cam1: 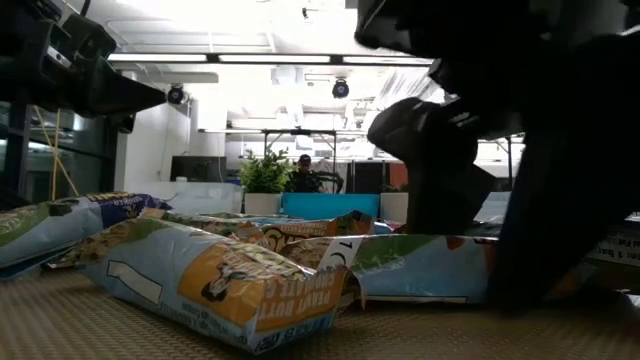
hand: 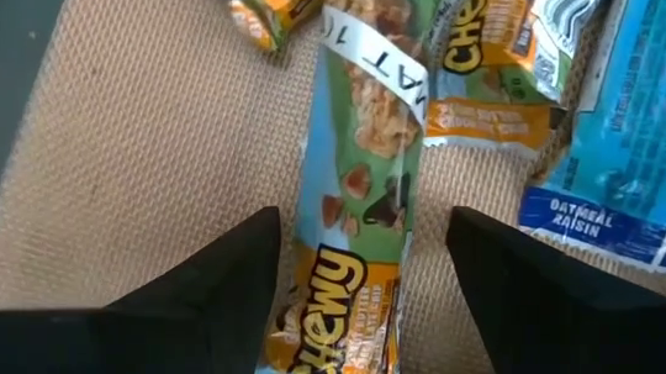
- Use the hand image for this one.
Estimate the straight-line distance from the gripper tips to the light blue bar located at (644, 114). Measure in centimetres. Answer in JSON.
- {"estimate_cm": 7.0}
